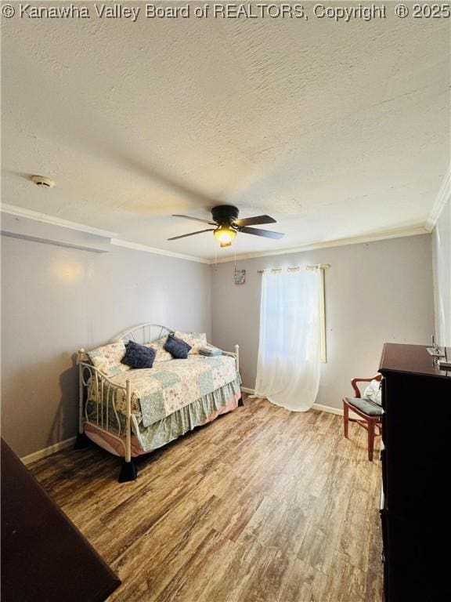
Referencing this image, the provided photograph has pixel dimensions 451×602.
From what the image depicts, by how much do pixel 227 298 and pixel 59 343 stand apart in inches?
108

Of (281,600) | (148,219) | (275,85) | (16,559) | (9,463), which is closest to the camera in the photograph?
(16,559)

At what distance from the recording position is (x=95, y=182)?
5.65 feet

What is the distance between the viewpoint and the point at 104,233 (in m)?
2.88

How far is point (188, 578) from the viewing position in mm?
1344

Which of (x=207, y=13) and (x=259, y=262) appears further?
(x=259, y=262)

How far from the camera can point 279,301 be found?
377 cm

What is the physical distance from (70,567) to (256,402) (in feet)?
11.9

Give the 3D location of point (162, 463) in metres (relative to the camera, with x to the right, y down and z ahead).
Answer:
(-0.63, 1.63, 2.33)

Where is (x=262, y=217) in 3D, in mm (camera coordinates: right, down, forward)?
(292, -656, 1828)

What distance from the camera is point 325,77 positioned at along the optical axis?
0.93 m

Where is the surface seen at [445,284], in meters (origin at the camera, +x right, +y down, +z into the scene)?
(1.86, -0.14, 1.96)

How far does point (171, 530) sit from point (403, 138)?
2870mm

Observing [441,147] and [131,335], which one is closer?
[441,147]

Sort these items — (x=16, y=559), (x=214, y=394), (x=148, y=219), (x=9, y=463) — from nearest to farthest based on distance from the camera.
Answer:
(x=16, y=559)
(x=9, y=463)
(x=148, y=219)
(x=214, y=394)

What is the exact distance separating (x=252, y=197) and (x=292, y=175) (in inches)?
15.8

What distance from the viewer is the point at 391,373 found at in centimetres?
106

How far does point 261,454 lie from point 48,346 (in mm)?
2569

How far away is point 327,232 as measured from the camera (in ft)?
9.69

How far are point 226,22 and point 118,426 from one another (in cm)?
278

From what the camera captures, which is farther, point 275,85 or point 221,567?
point 221,567

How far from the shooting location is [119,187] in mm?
1788

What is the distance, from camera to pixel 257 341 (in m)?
4.15
